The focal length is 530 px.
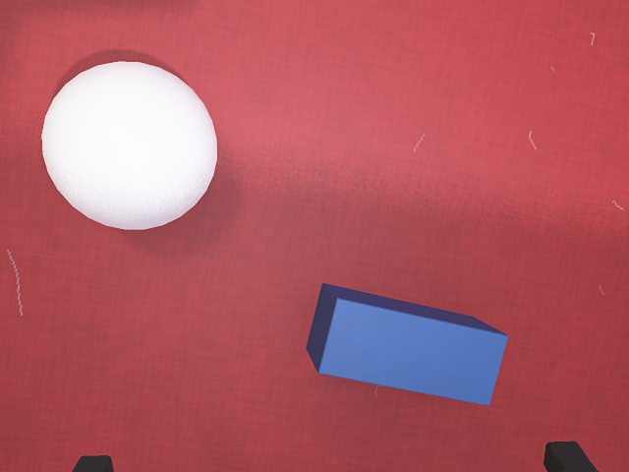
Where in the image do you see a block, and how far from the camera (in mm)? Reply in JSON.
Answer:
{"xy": [404, 345], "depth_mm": 201}

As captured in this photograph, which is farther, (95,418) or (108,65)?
(95,418)

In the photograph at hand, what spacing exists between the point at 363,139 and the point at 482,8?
7.6cm

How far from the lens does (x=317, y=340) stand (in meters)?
0.209

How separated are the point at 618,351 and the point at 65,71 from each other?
0.272 meters

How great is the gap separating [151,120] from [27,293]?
9.9 centimetres

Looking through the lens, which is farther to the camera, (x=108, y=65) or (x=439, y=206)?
(x=439, y=206)

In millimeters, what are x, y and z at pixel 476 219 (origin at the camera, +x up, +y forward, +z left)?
(7, 234, -71)

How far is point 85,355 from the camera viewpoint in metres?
0.212

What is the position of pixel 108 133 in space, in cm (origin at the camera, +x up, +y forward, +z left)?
(3.0, 15.3, 6.0)

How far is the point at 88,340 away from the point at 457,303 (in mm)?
156

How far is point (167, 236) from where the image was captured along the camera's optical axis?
8.40 inches

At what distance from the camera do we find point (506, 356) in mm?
243

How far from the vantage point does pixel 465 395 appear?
20.7 cm

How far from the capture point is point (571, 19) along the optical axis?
0.764ft

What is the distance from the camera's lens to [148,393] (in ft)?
0.715

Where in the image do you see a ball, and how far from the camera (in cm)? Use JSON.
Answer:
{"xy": [129, 145], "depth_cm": 15.5}

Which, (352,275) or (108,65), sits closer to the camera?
(108,65)

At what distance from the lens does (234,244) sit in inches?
8.58
